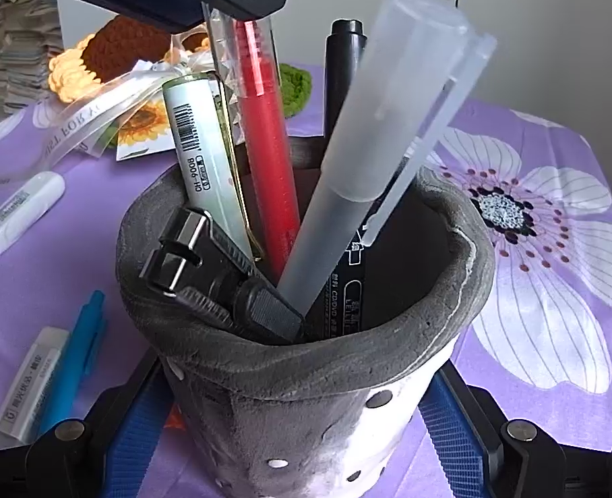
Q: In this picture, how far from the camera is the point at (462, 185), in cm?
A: About 26.8 centimeters
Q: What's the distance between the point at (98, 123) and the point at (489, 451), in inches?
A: About 11.0 inches
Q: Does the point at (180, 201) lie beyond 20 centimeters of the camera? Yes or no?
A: No
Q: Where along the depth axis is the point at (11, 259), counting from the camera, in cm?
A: About 19.8 centimeters
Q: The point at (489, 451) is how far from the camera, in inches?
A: About 2.7 inches
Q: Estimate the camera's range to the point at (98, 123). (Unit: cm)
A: About 24.7 centimeters
